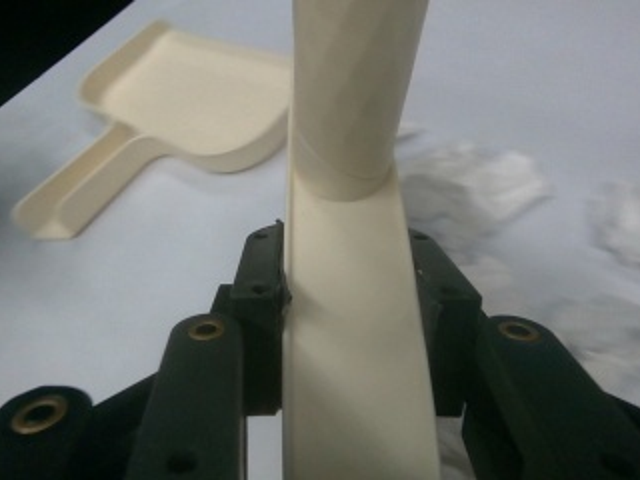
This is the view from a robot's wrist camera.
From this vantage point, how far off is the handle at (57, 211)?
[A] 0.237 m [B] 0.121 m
A
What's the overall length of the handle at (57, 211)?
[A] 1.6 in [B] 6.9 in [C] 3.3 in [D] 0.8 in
C
